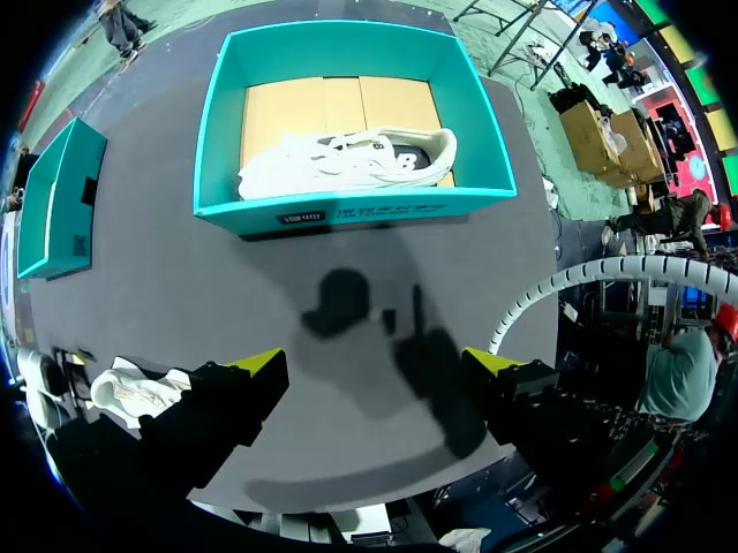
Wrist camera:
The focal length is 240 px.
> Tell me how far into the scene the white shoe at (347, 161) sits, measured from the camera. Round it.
Roughly 10 in from the viewpoint.
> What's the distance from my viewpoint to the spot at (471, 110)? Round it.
The camera is 12 in from the spot at (471, 110).
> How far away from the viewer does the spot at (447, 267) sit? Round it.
I'd estimate 15 in.
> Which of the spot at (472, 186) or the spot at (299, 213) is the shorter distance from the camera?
That's the spot at (299, 213).
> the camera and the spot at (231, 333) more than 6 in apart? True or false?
True
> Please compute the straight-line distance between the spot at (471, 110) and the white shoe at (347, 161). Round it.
Just about 9 in.
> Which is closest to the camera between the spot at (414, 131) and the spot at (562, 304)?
Looks like the spot at (414, 131).
